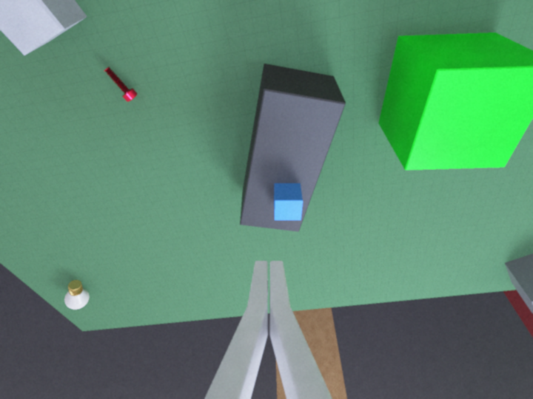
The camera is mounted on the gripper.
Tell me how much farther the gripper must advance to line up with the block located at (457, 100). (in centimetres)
approx. 8.3cm
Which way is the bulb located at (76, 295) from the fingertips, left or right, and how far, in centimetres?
22.3cm left
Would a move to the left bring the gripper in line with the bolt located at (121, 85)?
yep
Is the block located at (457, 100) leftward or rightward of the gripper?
right
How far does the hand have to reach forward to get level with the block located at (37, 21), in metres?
approx. 0.108m
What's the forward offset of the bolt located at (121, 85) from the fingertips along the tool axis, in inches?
approx. 5.3in
